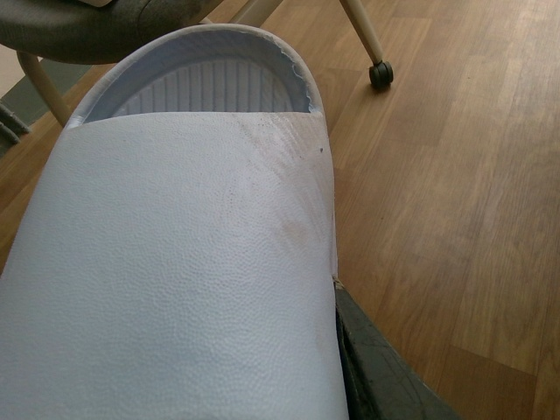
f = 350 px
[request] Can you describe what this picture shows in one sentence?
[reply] A pale, smudged slipper-like object with an open, ribbed end fills much of the view, with a wood-look floor and part of a wheeled chair behind it.
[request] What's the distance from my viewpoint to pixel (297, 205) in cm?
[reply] roughly 7 centimeters
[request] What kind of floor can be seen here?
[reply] A brown wood-look floor
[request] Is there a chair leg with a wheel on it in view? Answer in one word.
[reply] Yes
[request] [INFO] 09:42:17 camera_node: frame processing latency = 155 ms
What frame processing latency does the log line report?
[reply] 155 ms
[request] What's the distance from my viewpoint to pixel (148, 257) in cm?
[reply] roughly 6 centimeters
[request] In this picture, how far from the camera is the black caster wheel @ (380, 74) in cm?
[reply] roughly 73 centimeters
